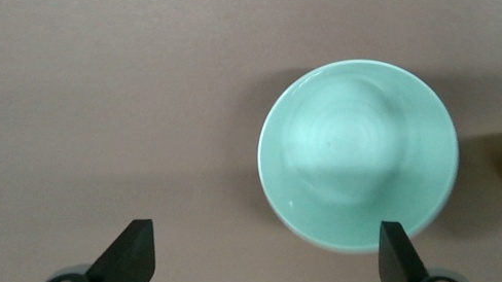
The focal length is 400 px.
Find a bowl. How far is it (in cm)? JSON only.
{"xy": [357, 143], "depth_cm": 28.5}
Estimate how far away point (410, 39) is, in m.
0.274
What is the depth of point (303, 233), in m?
0.249
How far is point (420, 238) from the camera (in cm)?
29.6
